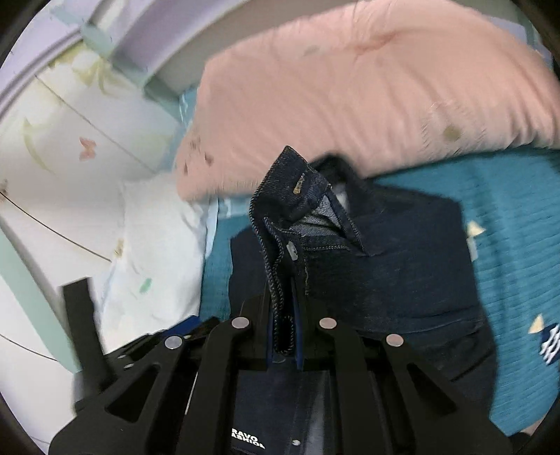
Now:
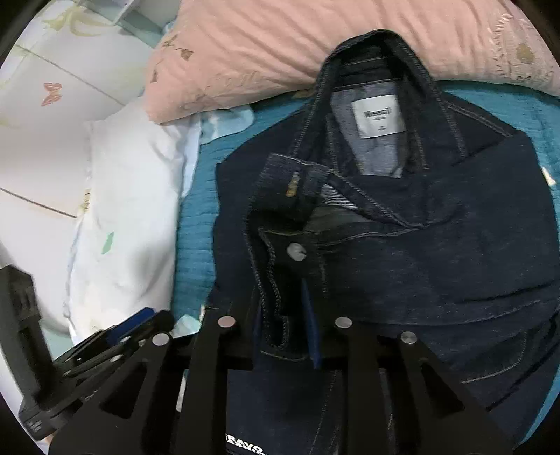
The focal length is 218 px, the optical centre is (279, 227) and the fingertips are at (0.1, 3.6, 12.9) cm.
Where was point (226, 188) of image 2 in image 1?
[237, 253]
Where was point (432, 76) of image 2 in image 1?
[368, 176]
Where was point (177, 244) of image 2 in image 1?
[202, 290]
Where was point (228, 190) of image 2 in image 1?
[239, 255]
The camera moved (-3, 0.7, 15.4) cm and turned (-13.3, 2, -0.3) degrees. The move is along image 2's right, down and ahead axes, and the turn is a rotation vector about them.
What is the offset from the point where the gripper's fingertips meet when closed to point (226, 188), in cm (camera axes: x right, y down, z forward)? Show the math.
In image 1: (237, 253)
Lens distortion: too large to triangulate
Depth ≈ 27.0 cm
Right of the camera ≈ -6.8 cm
Down from the camera ≈ -5.0 cm
Offset = (right, down, depth) − fingertips = (-6.8, -5.0, 27.0) − (0.1, 3.6, 12.9) = (-6.9, -8.6, 14.1) cm
Would the fingertips close on that exact spot? no
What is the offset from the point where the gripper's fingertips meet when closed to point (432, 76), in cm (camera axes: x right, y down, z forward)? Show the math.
In image 1: (368, 176)
Lens distortion: too large to triangulate
Depth ≈ 15.1 cm
Right of the camera ≈ 17.0 cm
Down from the camera ≈ -16.8 cm
Offset = (right, down, depth) − fingertips = (17.0, -16.8, 15.1) − (0.1, 3.6, 12.9) = (16.9, -20.4, 2.2) cm
Would the fingertips close on that exact spot? no
